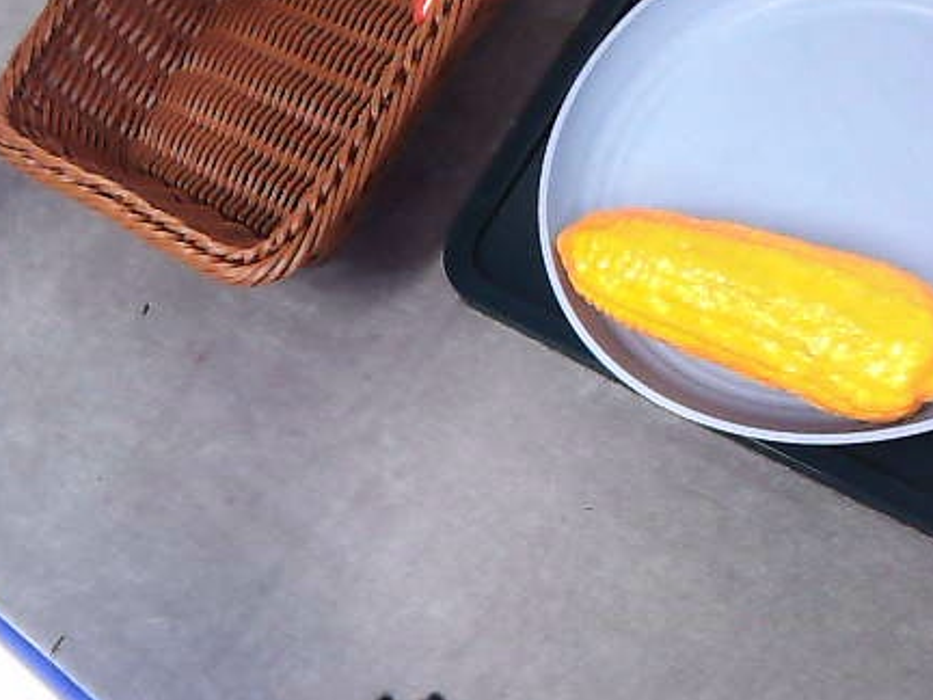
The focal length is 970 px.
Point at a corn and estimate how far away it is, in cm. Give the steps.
Pixel: (761, 310)
Edge pixels: (736, 373), (782, 236)
Size in pixels = sqrt((782 - 736)^2 + (373 - 236)^2) = 145 px
Real size: about 4.6 cm
Depth = focal length * real size / size in pixels = 970 * 4.6 / 145 = 30.8 cm
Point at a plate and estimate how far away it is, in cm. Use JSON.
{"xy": [821, 104], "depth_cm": 36.0}
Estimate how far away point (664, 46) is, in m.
0.379
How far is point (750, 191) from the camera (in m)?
0.362
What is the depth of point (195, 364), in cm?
44.0
